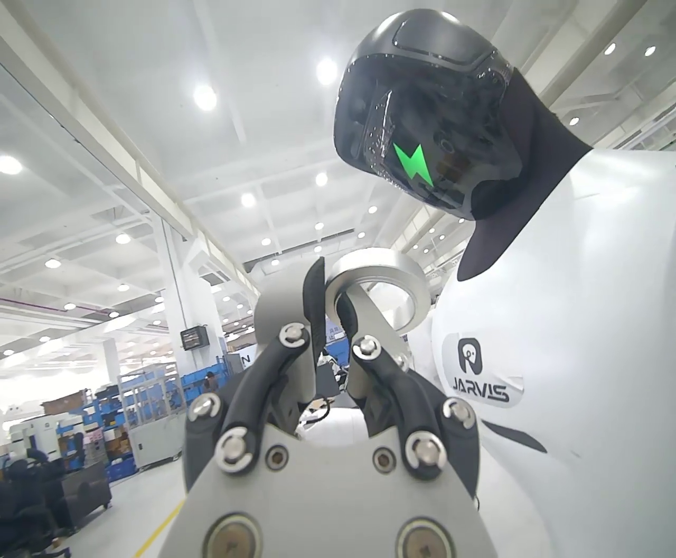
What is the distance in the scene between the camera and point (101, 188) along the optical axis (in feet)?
13.450

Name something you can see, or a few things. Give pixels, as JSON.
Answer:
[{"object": "ring", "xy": [381, 260]}]

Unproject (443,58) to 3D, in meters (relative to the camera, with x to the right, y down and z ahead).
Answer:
(0.099, -0.195, 0.208)

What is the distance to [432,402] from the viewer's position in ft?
0.250

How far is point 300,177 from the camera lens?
5.806 m

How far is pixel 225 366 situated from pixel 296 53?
21.680ft

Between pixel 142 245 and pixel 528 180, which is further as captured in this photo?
pixel 142 245

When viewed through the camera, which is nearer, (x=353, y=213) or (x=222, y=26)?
(x=222, y=26)

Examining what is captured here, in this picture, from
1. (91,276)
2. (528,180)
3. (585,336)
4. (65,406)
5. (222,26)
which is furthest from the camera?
(91,276)

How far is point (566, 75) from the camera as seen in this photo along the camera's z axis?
4.301 metres

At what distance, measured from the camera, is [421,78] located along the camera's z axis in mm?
219

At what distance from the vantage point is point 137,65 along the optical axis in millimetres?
3069

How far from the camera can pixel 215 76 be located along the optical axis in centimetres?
351.6

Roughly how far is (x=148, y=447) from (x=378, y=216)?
8.127 m

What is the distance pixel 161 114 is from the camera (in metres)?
3.740

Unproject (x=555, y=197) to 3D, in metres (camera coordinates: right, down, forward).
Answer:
(0.193, -0.072, 0.205)

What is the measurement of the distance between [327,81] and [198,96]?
2068mm

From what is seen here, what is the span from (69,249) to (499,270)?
734.4cm
